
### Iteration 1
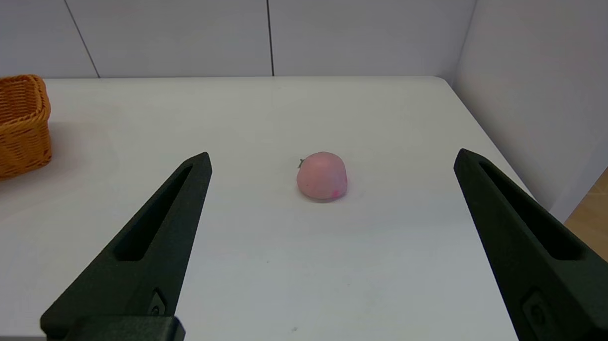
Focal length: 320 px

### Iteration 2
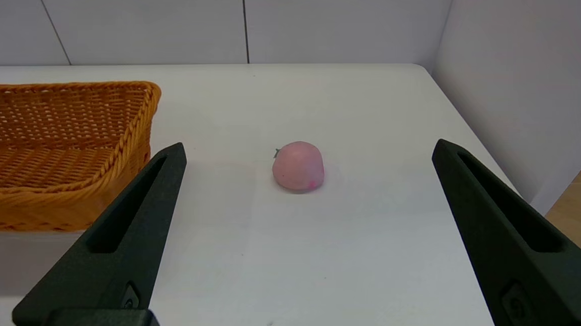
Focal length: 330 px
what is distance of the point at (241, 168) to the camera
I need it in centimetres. 44.4
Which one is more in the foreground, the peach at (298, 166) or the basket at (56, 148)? peach
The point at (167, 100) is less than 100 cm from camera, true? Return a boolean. True
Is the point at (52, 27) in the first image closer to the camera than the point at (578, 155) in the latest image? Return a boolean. False
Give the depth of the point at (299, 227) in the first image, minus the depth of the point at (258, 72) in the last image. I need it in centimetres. -32.8
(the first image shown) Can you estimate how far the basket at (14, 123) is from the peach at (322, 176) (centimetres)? 41.1
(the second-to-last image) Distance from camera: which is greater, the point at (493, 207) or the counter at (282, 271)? counter at (282, 271)
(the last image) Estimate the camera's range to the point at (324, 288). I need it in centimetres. 30.4
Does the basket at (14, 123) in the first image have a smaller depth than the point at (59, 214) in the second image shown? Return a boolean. False
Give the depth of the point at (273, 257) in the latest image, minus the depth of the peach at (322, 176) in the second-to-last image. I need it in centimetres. -5.1
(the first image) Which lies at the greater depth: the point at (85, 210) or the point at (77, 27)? point at (77, 27)
